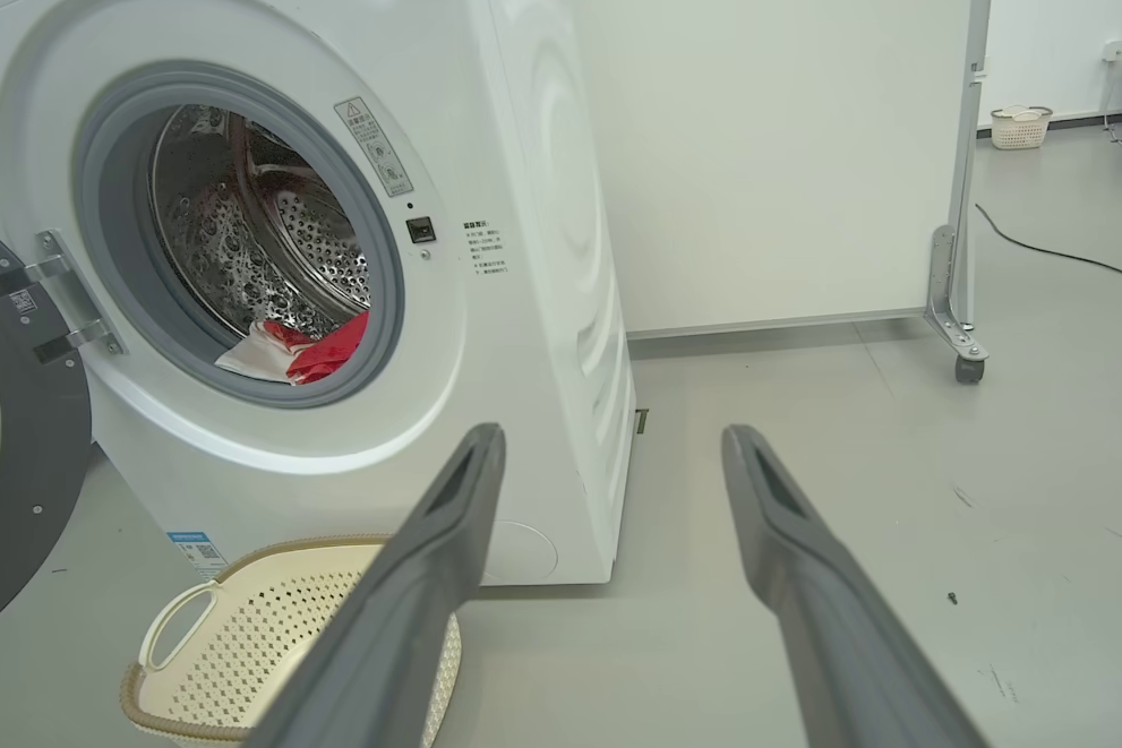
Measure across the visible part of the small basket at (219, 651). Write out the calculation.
Physical span ≈ 23.9 cm
Edges: (160, 735), (298, 541)
Span in pixels = √((298 - 160)² + (735 - 541)²) = 238 px
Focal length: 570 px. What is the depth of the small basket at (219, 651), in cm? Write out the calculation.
Distance = focal length × physical span / span in pixels = 570 × 23.9 / 238 = 57.2 cm
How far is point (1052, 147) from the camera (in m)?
2.198
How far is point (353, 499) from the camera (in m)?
0.659
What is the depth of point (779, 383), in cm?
109.2
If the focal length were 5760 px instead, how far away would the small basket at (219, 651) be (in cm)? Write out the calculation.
Distance = focal length × physical span / span in pixels = 5760 × 23.9 / 238 = 578.4 cm
